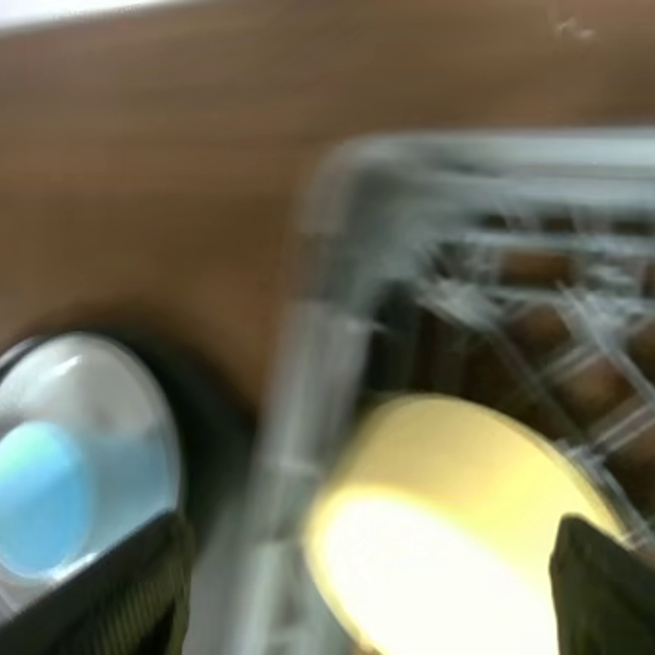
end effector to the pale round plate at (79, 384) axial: 11.1 inches.
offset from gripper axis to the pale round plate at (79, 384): 8.0 inches to the left; 5.4 inches down.
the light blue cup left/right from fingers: 6.0 inches to the left.
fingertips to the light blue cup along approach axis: 6.7 inches.
